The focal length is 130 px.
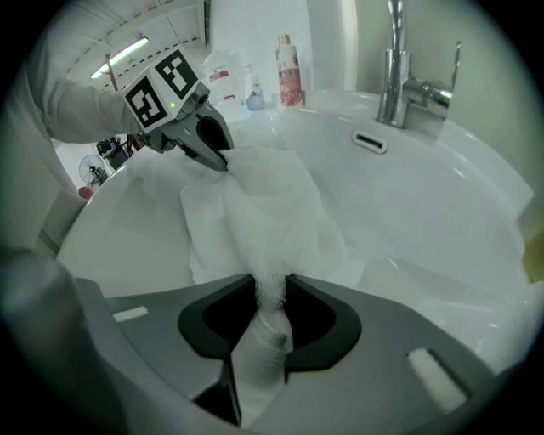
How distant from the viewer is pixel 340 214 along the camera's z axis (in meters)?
0.177

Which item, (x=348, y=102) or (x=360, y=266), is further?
(x=348, y=102)

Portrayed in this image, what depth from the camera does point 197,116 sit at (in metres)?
0.148

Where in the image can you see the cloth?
(273, 212)

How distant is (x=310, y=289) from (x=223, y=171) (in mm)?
202

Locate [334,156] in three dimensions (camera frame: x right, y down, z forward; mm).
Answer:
(98, -90, 190)

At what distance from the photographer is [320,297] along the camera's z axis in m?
0.062

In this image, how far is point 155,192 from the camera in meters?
0.218

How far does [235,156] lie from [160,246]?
0.608ft

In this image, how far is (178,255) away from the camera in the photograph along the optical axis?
149 mm

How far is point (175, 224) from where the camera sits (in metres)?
0.177

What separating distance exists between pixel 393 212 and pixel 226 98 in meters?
1.461

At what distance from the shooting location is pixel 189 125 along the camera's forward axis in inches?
5.41

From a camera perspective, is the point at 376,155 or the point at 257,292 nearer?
the point at 257,292

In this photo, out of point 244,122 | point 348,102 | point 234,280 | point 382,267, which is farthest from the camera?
point 244,122

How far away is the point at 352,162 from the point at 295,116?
0.567 ft

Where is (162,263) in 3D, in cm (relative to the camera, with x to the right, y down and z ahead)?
(-16.1, 7.6, 14.2)

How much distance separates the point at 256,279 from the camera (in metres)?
0.094
